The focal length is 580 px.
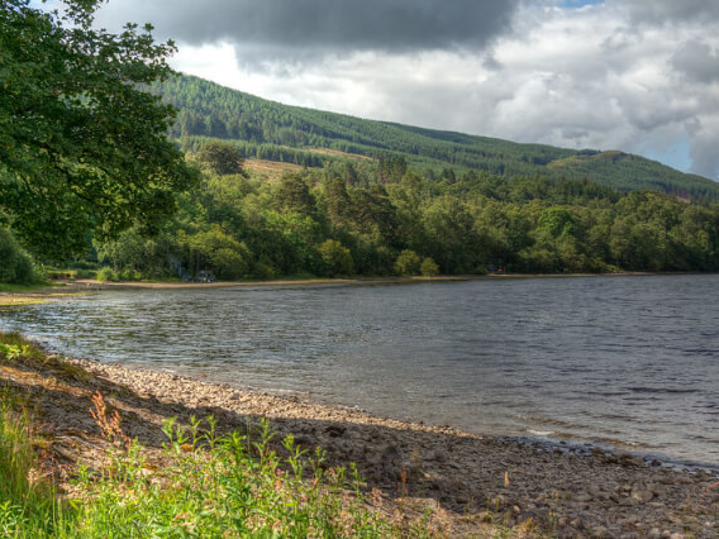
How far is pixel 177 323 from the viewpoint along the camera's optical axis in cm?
4261

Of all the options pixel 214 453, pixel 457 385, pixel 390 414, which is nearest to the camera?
pixel 214 453

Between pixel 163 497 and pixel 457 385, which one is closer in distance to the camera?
pixel 163 497

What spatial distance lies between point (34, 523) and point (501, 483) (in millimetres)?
8426

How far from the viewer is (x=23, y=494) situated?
569 centimetres

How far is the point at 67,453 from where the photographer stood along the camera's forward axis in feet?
25.0

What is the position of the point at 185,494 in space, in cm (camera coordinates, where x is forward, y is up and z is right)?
(510, -198, -153)

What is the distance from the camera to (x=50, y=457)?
722 cm

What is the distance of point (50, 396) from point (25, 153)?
482cm

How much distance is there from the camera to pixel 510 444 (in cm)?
1505

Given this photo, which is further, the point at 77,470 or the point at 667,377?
the point at 667,377

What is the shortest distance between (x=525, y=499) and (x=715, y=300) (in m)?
76.6

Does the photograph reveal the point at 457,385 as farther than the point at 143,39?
Yes

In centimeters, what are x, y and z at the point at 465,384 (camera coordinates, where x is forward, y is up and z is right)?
(2332, -459, 423)

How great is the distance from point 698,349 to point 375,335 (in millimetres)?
18880

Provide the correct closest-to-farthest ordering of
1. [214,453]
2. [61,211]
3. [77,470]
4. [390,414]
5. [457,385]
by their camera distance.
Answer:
[214,453], [77,470], [61,211], [390,414], [457,385]

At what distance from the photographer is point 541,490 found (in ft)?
36.2

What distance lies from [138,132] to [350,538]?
40.2 ft

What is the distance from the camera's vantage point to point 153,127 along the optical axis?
15.5m

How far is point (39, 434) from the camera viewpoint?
26.4 feet

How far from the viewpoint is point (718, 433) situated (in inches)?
658

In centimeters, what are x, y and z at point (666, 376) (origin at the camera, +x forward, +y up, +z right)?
(2541, -465, 1334)

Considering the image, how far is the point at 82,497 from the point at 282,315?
44.4 metres
